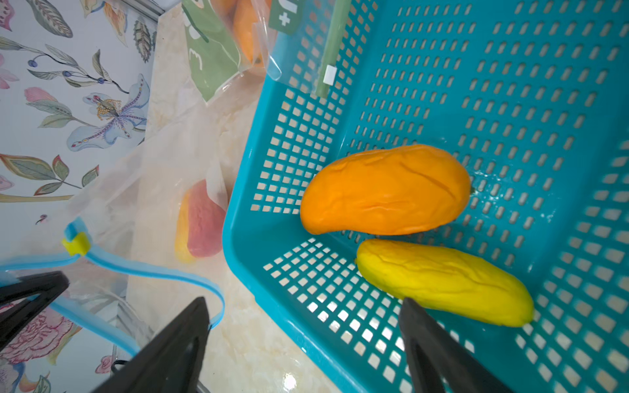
Vertical direction of the yellow mango seen at (443, 282) from the orange mango seen at (384, 190) in the frame: down
Best lateral move for the gripper to clear the orange mango seen at (384, 190): left.
Best lateral move for the gripper to clear the yellow mango seen at (443, 282): left.
